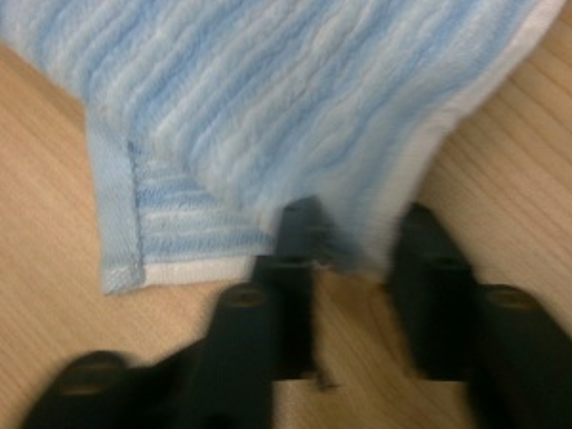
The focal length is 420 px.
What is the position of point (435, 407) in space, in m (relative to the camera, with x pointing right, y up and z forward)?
(0.044, -0.056, 0.118)

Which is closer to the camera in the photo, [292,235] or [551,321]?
[551,321]

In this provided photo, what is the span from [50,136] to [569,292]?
173 millimetres

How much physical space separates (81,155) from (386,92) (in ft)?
0.327

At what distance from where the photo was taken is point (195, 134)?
4.67 inches

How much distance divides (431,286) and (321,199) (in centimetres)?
4.2

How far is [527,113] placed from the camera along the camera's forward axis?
0.425 feet

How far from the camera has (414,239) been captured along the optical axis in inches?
3.27

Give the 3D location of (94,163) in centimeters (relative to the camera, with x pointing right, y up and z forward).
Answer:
(-6.2, 1.7, 13.9)

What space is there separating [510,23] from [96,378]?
13.3 cm

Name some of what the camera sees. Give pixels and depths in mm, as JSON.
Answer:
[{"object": "towel", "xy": [290, 81], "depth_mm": 120}]

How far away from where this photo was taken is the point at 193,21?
0.408 ft

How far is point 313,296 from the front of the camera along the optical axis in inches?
2.95

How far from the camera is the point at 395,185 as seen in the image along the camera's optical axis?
0.097 meters

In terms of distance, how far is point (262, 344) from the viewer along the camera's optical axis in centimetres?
6.0

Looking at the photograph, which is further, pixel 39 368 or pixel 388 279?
pixel 39 368

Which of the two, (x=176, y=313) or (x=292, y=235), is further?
(x=176, y=313)

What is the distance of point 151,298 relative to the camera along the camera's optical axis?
0.428 feet
